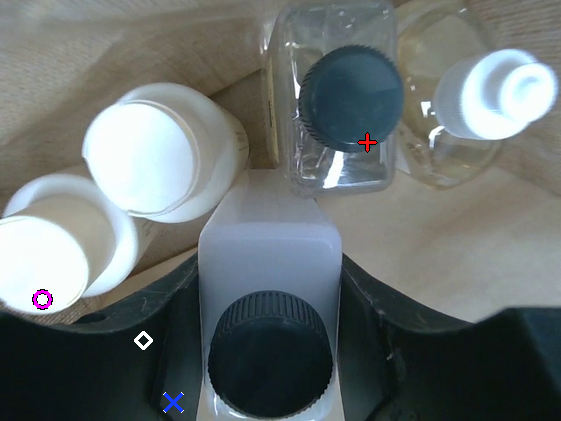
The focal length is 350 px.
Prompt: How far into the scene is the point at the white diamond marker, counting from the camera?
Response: That's 3 inches.

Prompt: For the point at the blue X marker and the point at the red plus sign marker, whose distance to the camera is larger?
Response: The point at the red plus sign marker, by depth.

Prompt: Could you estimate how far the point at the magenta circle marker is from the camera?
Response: Close to 6 inches.

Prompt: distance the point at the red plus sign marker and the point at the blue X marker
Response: Just about 4 inches.

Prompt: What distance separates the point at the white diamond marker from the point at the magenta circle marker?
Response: Straight line: 4 inches.

